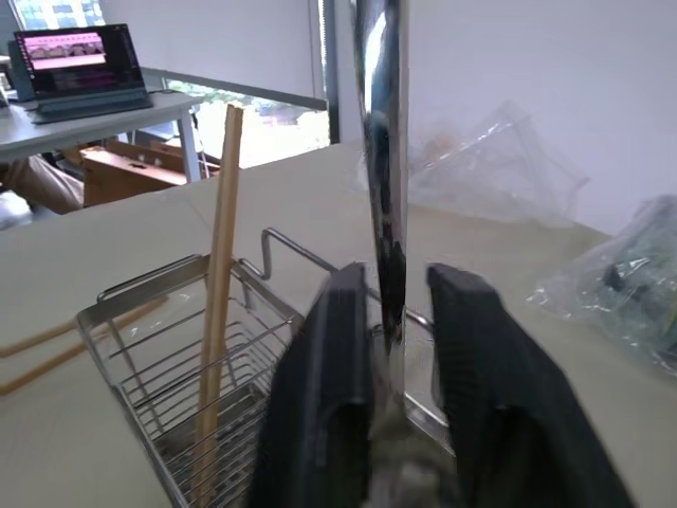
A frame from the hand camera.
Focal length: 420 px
Roughly how much farther back than the spot at pixel (x=206, y=265) is the spot at pixel (x=646, y=234)?
With the spot at pixel (x=206, y=265) set to zero depth, the spot at pixel (x=646, y=234) sits at 0.152 m.

Depth estimate for the spot at pixel (x=50, y=60), please.
The spot at pixel (x=50, y=60) lies at roughly 1.147 m from the camera.

i need the depth for the spot at pixel (x=34, y=76)
The distance between the lens and the spot at pixel (x=34, y=76) is 1.149 m.

What distance is the spot at pixel (x=132, y=419) from the camera at?
The estimated depth of the spot at pixel (x=132, y=419) from the camera is 0.186 m.

Give me the range from the camera to the spot at pixel (x=637, y=236).
Looking through the camera, the spot at pixel (x=637, y=236) is about 0.394 m away.

What's the distance from my viewpoint to the spot at pixel (x=522, y=219)?
In this image, the depth of the spot at pixel (x=522, y=219) is roughly 0.549 m.

Determine the distance from the spot at pixel (x=522, y=219) to the spot at pixel (x=50, y=60).
The spot at pixel (x=522, y=219) and the spot at pixel (x=50, y=60) sit about 1.290 m from each other.

Tell me how far it is between the spot at pixel (x=34, y=76) and the spot at pixel (x=646, y=234).
Taking depth into account, the spot at pixel (x=34, y=76) and the spot at pixel (x=646, y=234) are 1.438 m apart.

